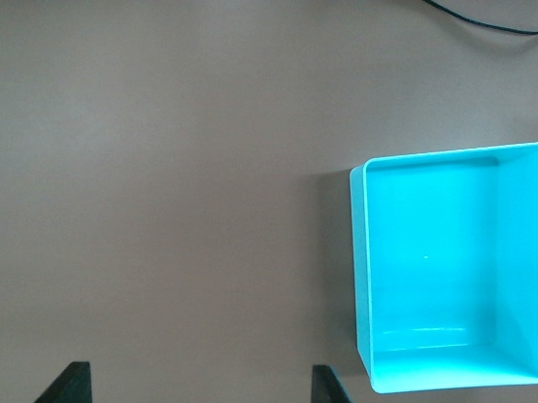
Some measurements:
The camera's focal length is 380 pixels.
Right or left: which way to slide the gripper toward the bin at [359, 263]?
Looks like right.

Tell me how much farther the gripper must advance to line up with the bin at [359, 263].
I'd say 14.6 in.

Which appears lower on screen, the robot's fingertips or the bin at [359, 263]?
The robot's fingertips are lower in the picture.

